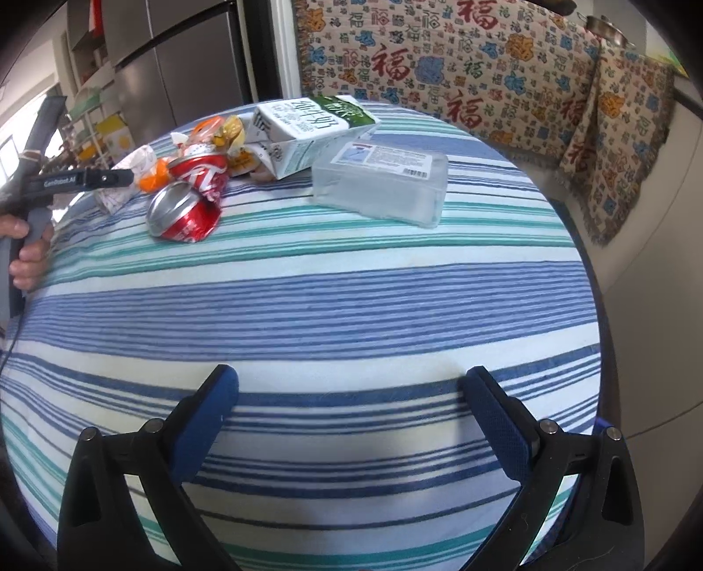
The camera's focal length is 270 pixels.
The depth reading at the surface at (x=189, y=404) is 7.3 cm.
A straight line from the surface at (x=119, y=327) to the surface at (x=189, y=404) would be 11.1 cm long.
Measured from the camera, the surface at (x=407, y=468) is 8.9 cm away.
